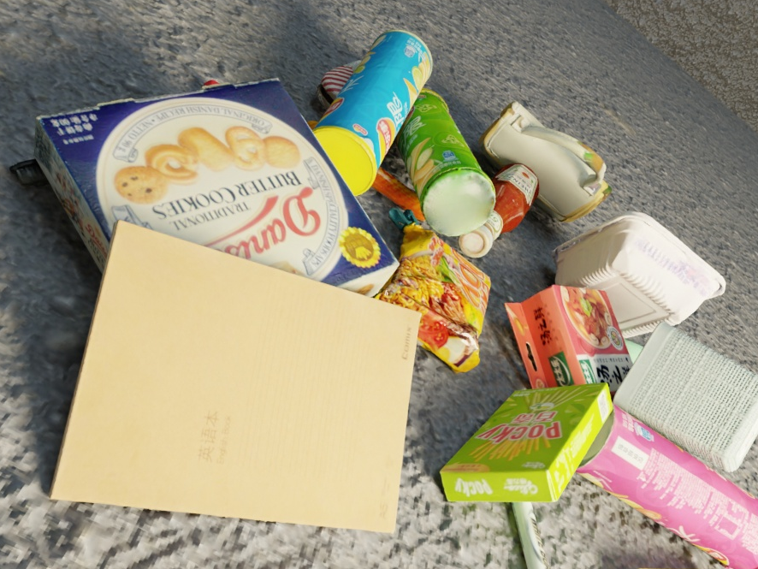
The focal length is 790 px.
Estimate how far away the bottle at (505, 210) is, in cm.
87.1
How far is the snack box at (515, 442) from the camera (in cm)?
60.6
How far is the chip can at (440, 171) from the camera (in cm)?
80.3
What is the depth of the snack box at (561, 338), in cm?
76.1
